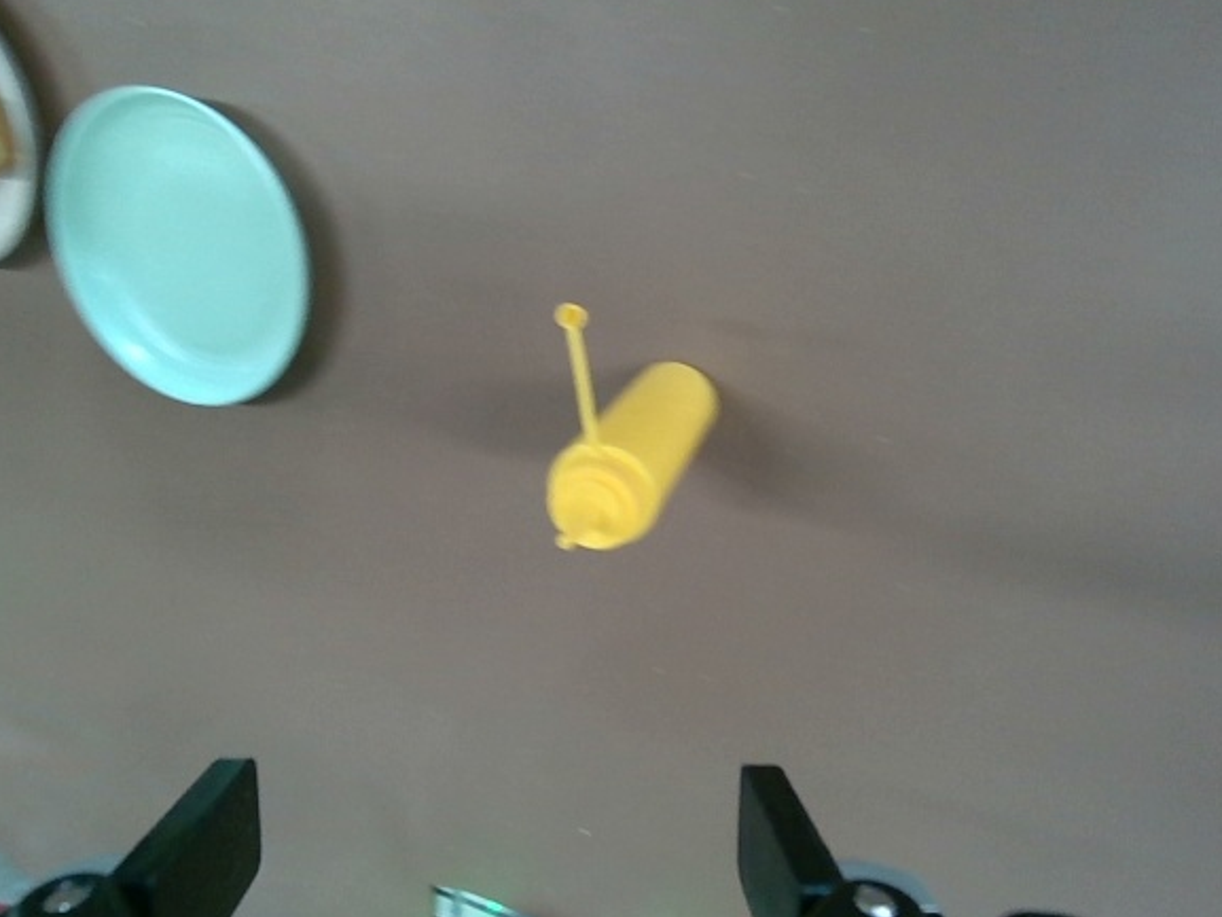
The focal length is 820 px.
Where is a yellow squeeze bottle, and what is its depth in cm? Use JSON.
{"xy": [608, 486], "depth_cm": 33.5}
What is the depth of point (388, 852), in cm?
72.0
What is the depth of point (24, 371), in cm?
65.2
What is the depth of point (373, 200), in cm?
48.5
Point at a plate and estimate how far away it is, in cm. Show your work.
Position in the image: (176, 238)
Endpoints: (103, 94), (254, 395)
Apparent size = √((254 - 103)² + (395 - 94)²) = 337 px
Real size ≈ 20.1 cm
Distance from the camera = focal length × real size / apparent size = 820 × 20.1 / 337 = 48.9 cm
